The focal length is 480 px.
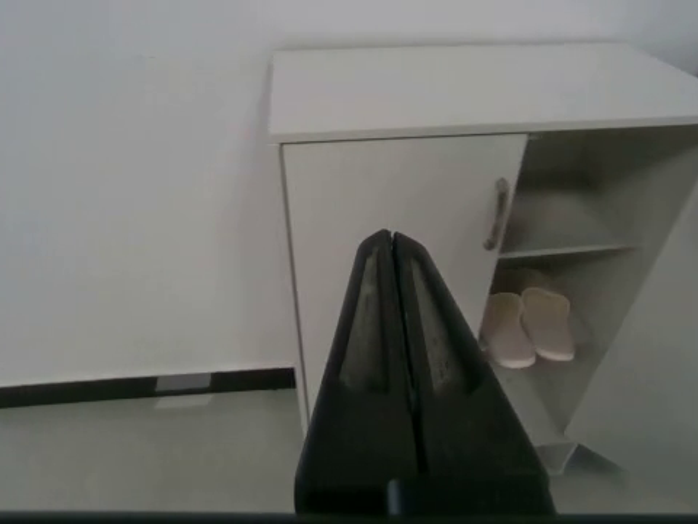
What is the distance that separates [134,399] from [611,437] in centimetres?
103.4

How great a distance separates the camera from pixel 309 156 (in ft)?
1.574

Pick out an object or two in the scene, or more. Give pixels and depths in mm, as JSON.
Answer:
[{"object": "shelf", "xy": [566, 249], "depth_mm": 680}, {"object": "shut door", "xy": [390, 189], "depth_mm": 518}]

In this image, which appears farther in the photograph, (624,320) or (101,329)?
(101,329)

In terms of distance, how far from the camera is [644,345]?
2.377ft

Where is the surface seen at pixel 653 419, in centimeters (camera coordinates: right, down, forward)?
(51.4, 26.6, 78.0)

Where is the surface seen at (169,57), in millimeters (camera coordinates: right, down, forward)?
(-250, -285, 663)

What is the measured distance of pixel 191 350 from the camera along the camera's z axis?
1053 mm

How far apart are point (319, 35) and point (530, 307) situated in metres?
0.580

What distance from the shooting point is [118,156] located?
0.749 metres

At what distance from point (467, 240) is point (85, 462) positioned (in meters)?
0.965

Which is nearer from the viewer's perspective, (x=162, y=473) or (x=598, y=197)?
(x=598, y=197)

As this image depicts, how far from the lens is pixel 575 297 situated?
86.9 cm

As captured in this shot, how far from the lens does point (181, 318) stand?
0.986m

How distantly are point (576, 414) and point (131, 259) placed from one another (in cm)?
88.1

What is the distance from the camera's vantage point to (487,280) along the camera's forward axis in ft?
2.067

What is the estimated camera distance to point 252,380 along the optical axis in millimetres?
1127
